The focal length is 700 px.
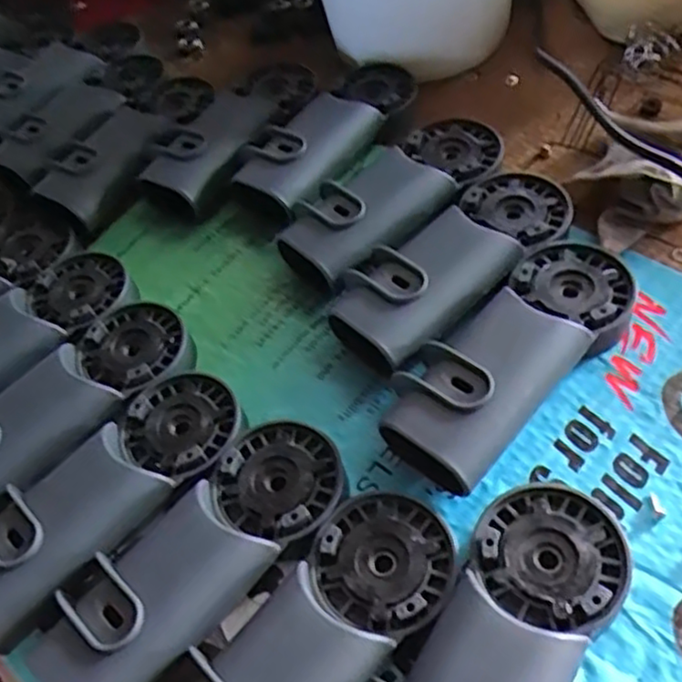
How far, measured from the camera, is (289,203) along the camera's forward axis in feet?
1.460

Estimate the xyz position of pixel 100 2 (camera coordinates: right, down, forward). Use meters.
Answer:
(-0.247, -0.349, 0.717)

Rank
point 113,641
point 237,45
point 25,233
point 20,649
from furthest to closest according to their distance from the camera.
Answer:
point 237,45 → point 25,233 → point 20,649 → point 113,641

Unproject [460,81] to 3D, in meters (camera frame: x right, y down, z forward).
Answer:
(0.090, -0.194, 0.521)

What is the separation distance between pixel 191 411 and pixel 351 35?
0.341 meters

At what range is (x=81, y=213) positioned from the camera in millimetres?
494

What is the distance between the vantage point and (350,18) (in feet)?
1.769

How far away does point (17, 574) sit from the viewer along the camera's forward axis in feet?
1.050

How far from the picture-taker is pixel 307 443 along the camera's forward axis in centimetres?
35.4

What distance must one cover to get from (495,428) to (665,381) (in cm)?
10.2

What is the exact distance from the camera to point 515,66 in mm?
529

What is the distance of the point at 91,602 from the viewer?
305 mm

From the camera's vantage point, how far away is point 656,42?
49.0cm

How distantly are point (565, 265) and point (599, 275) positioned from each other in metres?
0.020

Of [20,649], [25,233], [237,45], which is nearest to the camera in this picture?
[20,649]

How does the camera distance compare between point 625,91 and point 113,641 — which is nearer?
point 113,641

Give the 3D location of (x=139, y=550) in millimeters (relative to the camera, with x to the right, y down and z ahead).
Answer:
(-93, 97, 321)

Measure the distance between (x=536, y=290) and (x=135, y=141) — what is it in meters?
0.307

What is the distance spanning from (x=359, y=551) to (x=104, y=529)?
0.402 feet

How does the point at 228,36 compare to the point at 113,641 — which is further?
the point at 228,36

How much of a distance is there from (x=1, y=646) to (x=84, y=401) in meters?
0.123

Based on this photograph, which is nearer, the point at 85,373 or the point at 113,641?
the point at 113,641

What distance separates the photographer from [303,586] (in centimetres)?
29.8
